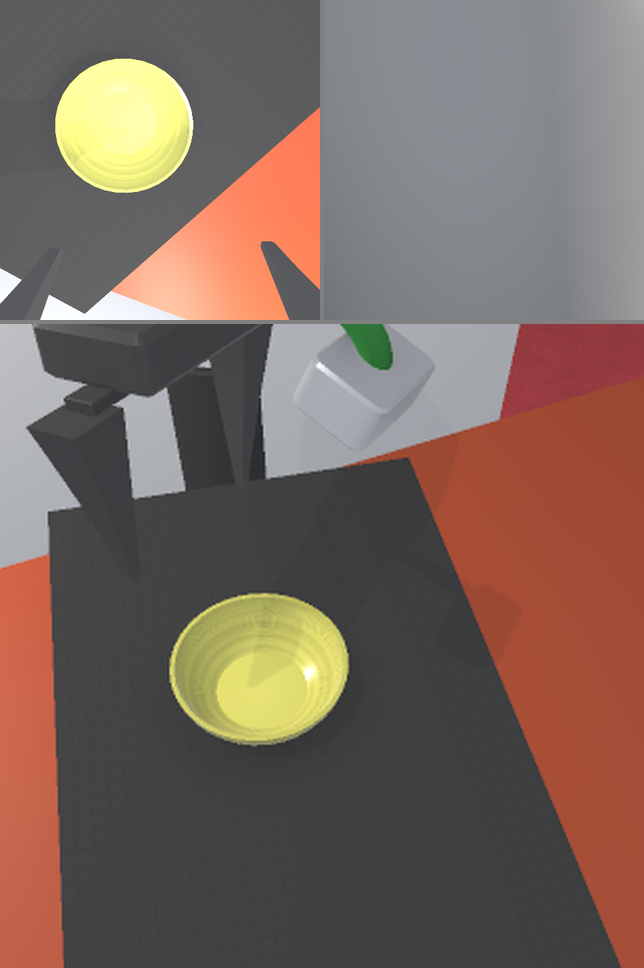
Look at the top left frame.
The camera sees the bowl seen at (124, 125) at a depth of 25 cm.
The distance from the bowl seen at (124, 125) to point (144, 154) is 3 cm.
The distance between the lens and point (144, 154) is 26 cm.
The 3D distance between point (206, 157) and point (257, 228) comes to 13 cm.
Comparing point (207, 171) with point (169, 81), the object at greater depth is point (207, 171).
